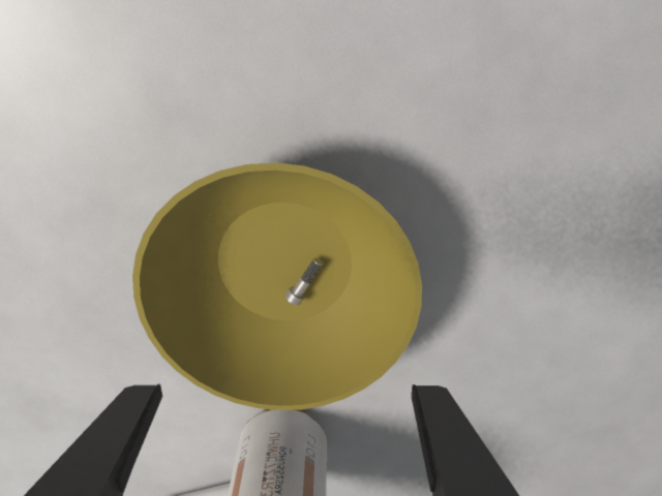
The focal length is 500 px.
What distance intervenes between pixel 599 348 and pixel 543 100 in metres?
0.147

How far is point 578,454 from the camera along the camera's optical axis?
0.315m

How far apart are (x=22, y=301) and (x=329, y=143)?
186 mm

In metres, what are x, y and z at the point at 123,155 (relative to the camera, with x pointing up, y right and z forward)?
(0.043, -0.096, 0.231)

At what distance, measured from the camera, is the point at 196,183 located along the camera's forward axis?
19.5 centimetres

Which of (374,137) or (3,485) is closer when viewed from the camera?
(374,137)

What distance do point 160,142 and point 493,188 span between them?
0.517ft

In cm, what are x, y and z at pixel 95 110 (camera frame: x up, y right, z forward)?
(6.2, -10.5, 22.2)

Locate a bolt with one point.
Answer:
[303,282]

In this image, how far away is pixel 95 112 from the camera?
0.222 meters

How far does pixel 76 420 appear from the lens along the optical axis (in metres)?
0.304

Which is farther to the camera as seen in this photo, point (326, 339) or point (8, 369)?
point (8, 369)

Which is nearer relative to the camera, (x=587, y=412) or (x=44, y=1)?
(x=44, y=1)

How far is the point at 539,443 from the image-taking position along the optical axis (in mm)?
311

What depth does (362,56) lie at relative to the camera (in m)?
0.211

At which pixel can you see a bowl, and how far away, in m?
(246, 272), 0.253 m

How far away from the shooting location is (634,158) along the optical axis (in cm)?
23.1

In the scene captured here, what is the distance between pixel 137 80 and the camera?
216mm

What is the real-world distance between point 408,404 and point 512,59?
19.7cm
